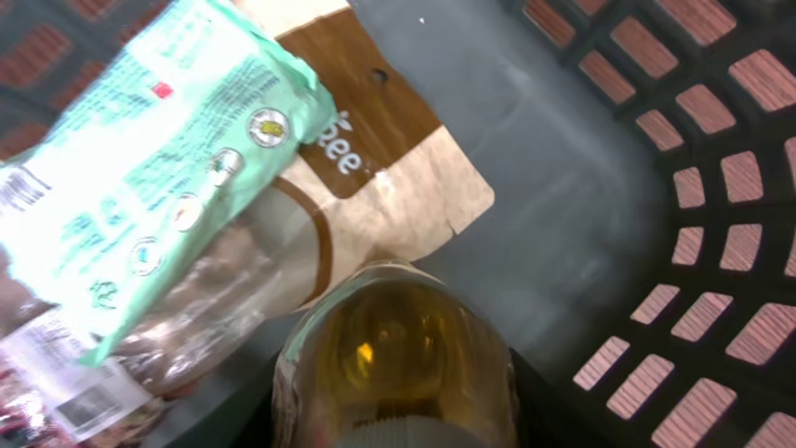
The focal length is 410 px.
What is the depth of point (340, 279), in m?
0.171
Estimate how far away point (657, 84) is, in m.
0.155
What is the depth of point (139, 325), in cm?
14.8
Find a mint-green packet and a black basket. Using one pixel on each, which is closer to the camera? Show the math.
Mint-green packet: pixel (137, 162), depth ≈ 13.2 cm
Black basket: pixel (697, 249), depth ≈ 16.2 cm
Compare the depths: 13.2 < 16.2
Closer to the camera: mint-green packet
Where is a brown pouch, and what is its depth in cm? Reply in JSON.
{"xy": [387, 162], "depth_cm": 17.0}
